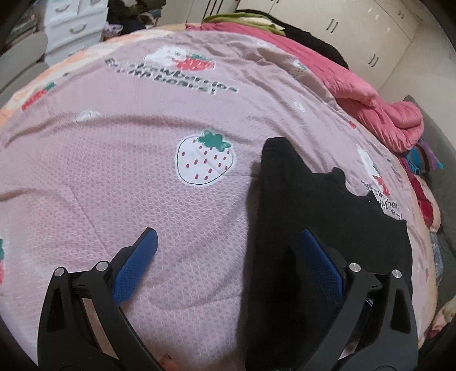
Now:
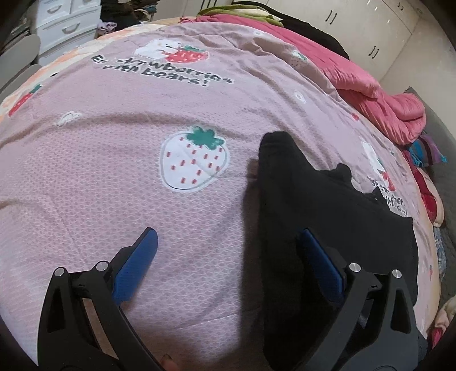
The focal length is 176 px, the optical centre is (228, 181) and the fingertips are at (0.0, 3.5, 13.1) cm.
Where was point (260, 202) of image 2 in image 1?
[261, 200]
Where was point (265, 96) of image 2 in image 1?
[267, 105]
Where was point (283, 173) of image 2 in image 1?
[283, 172]
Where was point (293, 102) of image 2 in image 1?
[292, 110]
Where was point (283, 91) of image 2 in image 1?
[284, 100]
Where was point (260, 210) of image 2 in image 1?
[260, 207]
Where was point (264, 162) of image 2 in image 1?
[265, 164]
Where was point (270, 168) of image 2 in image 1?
[271, 169]
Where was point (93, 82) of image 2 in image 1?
[107, 84]
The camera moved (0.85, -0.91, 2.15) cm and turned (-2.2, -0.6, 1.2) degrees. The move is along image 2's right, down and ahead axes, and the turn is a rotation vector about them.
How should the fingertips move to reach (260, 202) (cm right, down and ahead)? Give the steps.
Match in image 1: (261, 200)
Lens distortion: small
Without the rotation = (261, 200) rotated by (2.2, 0.6, -1.2) degrees = (263, 193)
Disparity in y = 193 − 202 = -9 px, too small to triangulate
Depth by eye ≈ 14.0 cm
Right of the camera = (x − centre x) × depth ÷ focal length = (260 − 228) × 14.0 ÷ 176 = 2.5 cm
Down from the camera = (y − centre y) × depth ÷ focal length = (202 − 181) × 14.0 ÷ 176 = 1.7 cm
From the fingertips = (right, down, depth) − fingertips = (2.5, 1.7, 14.0) − (0.0, 3.5, 13.1) = (2.5, -1.8, 0.9) cm
Would the fingertips close on that exact spot? maybe
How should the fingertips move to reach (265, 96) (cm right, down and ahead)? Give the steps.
Match in image 1: (267, 105)
Lens distortion: too large to triangulate
Depth by eye ≈ 25.4 cm
Right of the camera ≈ 6.0 cm
Down from the camera ≈ -13.5 cm
From the fingertips = (right, down, depth) − fingertips = (6.0, -13.5, 25.4) − (0.0, 3.5, 13.1) = (6.0, -17.0, 12.3) cm
Would the fingertips close on that exact spot? no
